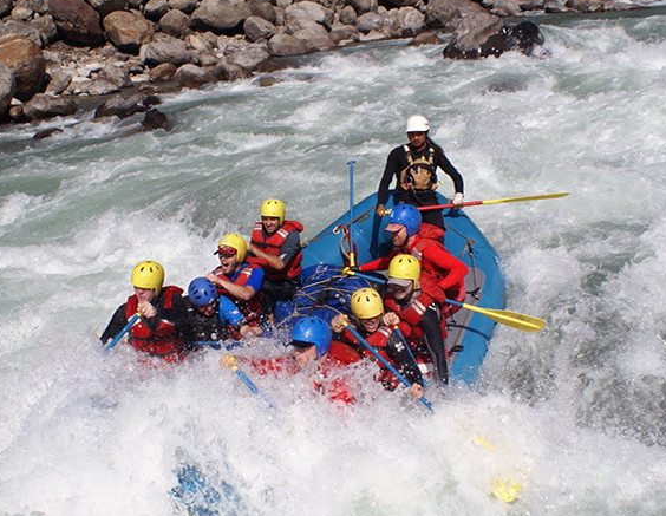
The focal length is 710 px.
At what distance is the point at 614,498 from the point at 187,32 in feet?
48.2

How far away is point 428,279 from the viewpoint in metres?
5.01

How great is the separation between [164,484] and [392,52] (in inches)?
489

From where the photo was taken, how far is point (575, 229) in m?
6.74

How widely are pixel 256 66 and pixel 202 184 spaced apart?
646cm

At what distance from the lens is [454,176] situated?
247 inches

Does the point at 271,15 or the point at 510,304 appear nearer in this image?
the point at 510,304

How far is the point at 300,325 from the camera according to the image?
405 centimetres

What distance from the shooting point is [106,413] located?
414 cm

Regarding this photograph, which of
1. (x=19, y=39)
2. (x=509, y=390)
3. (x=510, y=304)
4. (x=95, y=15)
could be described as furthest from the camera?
(x=95, y=15)

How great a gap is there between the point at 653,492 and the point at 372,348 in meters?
1.69

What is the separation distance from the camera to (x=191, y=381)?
13.9 ft

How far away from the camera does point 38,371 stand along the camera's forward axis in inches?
199

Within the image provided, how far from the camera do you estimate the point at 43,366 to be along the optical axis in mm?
5117

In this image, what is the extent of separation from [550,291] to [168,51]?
11376 millimetres

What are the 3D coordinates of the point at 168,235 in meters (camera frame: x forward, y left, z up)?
(7.56, 1.75, 0.24)

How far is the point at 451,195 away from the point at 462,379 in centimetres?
395

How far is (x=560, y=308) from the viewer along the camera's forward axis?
5512mm

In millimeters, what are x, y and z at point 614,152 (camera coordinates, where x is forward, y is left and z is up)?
(8342, -3283, 1222)

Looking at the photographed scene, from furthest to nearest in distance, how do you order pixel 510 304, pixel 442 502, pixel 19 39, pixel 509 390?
pixel 19 39
pixel 510 304
pixel 509 390
pixel 442 502

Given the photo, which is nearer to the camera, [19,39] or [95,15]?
[19,39]

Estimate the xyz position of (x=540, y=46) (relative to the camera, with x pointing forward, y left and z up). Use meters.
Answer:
(13.10, -3.77, 3.84)

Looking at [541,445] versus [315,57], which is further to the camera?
[315,57]
